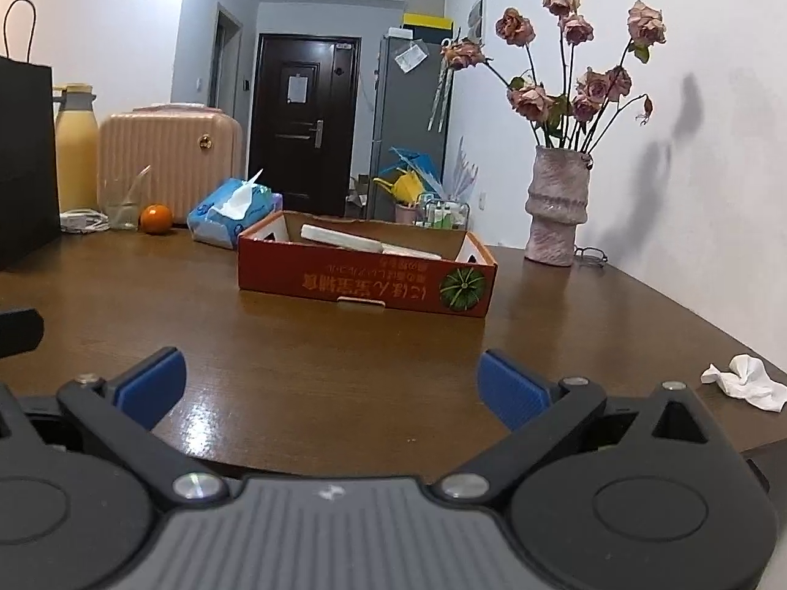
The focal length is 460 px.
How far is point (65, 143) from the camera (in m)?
0.88
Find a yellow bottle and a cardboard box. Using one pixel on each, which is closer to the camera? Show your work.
Yellow bottle: at (75, 119), depth: about 89.8 cm
Cardboard box: at (455, 282), depth: about 54.5 cm
Compare the depths: 54.5 < 89.8
Closer: cardboard box
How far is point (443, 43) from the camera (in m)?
3.22
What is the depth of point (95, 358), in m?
0.37
